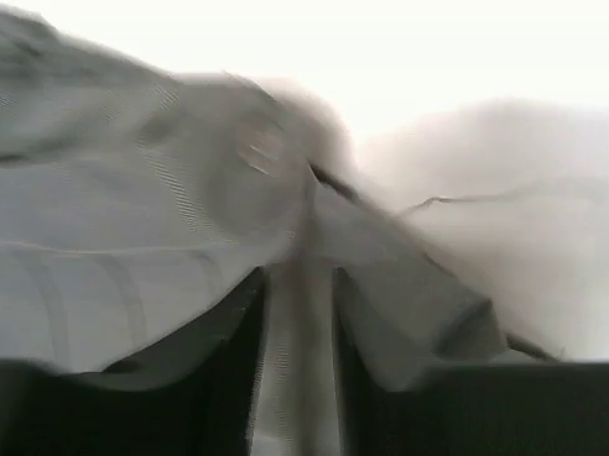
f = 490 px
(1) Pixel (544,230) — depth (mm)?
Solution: About 158 millimetres
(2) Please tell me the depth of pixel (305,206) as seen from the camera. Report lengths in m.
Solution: About 0.164 metres
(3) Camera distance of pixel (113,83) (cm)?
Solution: About 18.1 centimetres
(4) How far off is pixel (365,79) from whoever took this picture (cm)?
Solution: About 16.1 centimetres
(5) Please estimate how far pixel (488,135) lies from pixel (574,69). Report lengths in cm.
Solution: About 3.0 centimetres
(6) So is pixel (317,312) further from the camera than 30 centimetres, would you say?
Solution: No
